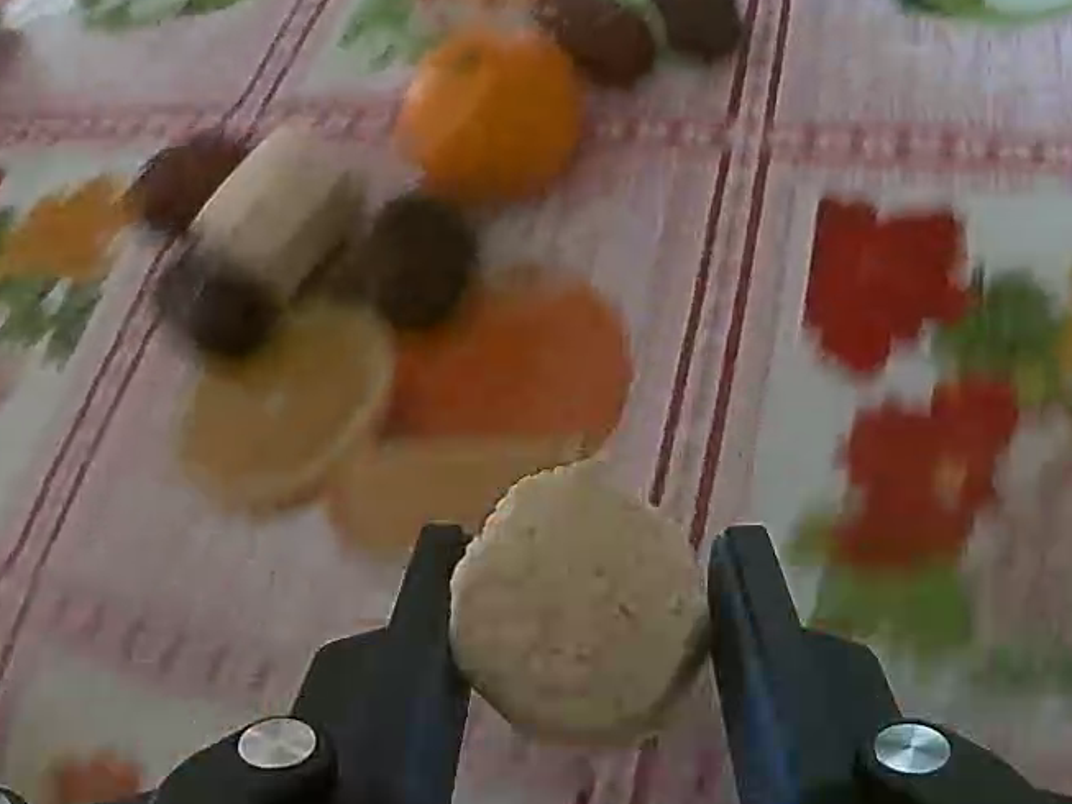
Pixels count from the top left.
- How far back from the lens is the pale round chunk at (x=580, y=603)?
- 3.9 inches
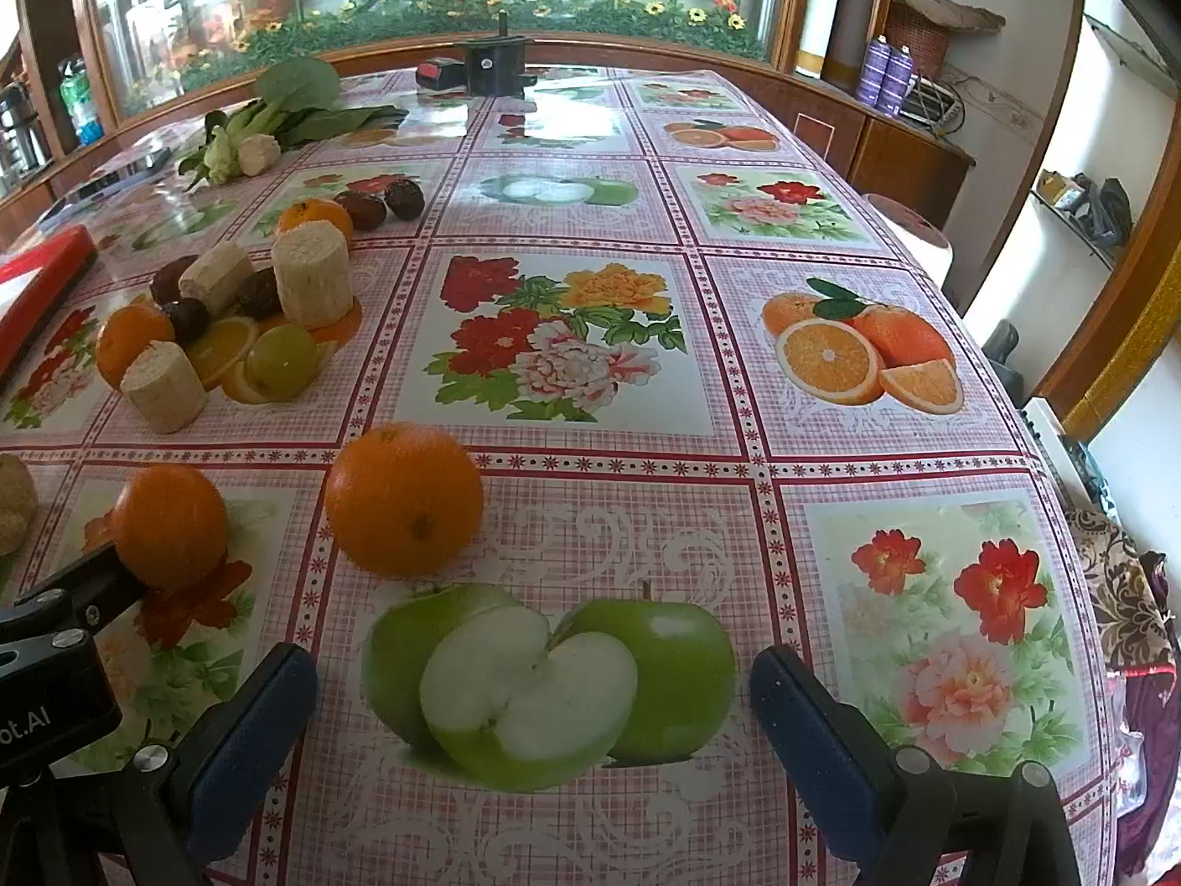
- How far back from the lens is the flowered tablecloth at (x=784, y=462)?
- 5.4 inches
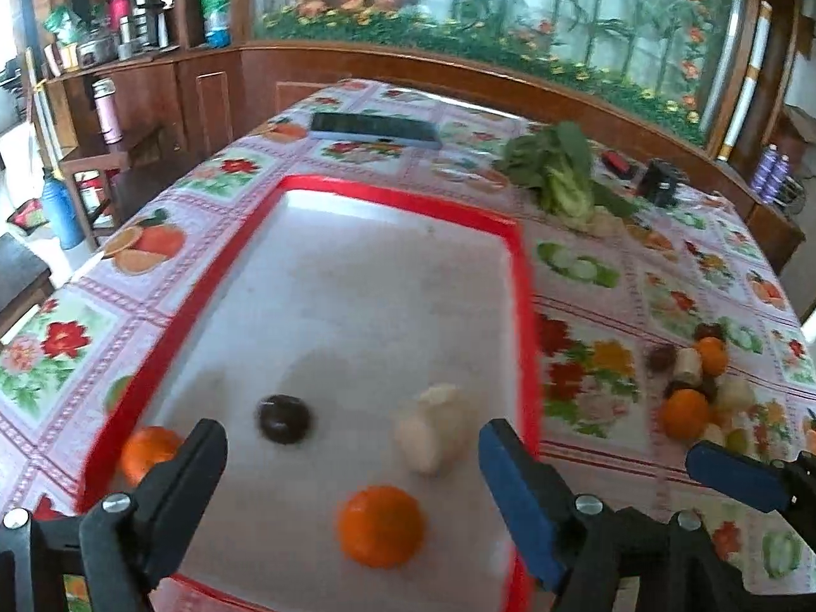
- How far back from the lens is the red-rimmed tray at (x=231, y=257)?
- 10.1 inches
